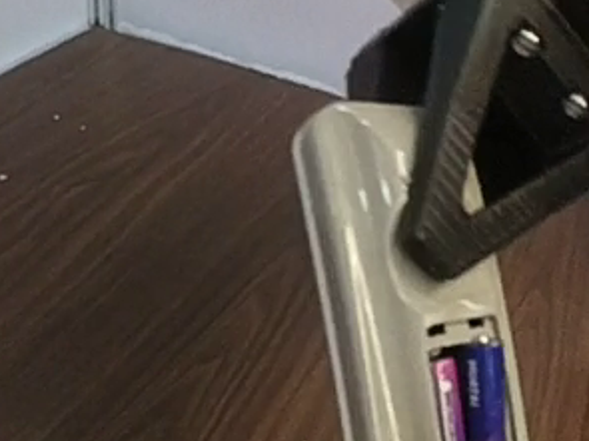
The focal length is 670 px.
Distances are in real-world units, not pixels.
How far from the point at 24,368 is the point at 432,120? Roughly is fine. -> 34 cm.
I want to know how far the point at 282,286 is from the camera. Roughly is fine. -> 49 cm.
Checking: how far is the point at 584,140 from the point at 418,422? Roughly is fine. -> 9 cm.
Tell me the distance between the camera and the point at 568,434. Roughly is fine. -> 41 cm.
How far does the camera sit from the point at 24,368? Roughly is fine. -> 40 cm.
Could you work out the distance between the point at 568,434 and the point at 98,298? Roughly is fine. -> 34 cm.
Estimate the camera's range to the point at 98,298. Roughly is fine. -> 46 cm.
